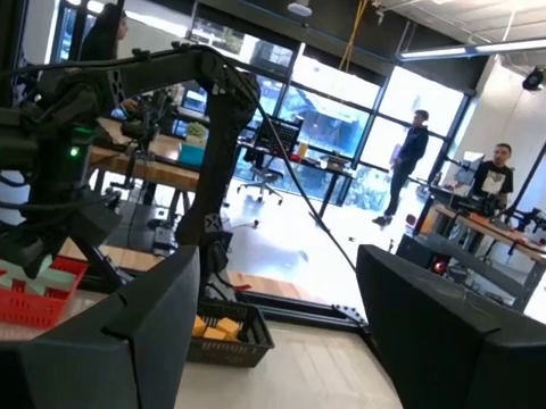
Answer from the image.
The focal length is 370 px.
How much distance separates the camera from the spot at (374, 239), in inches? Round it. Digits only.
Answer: 176
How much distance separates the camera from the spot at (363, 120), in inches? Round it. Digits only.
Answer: 188
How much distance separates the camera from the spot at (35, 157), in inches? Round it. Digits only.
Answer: 15
